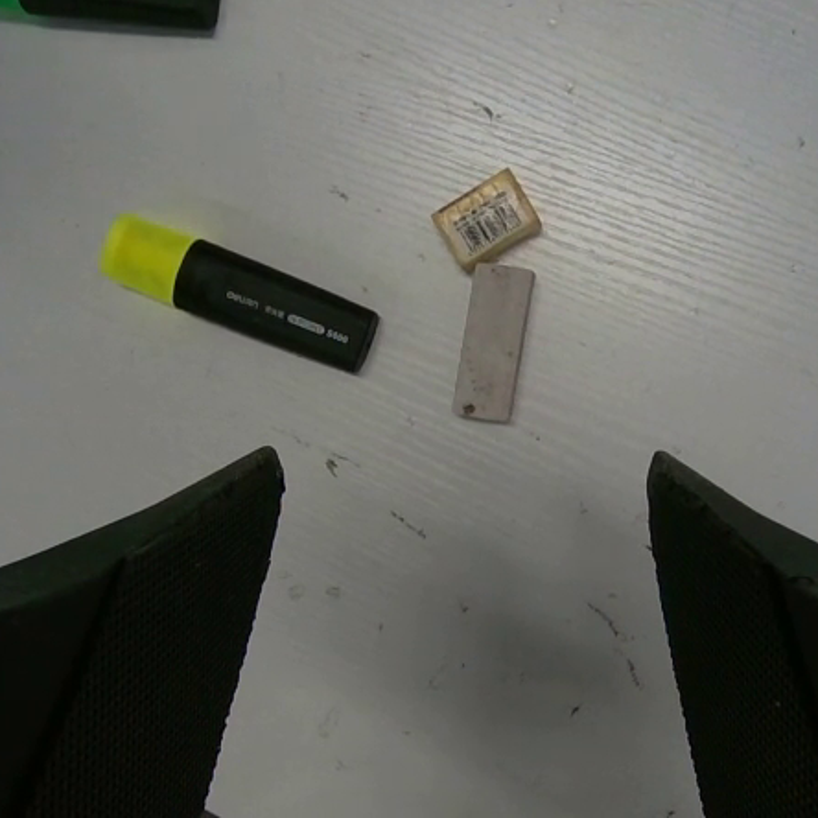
The left/right gap between the gripper fingers and the cream eraser at [494, 218] measures 0.6 centimeters right.
Measured along the approach axis, the fingertips are short of the cream eraser at [494, 218] by 12.1 centimeters.
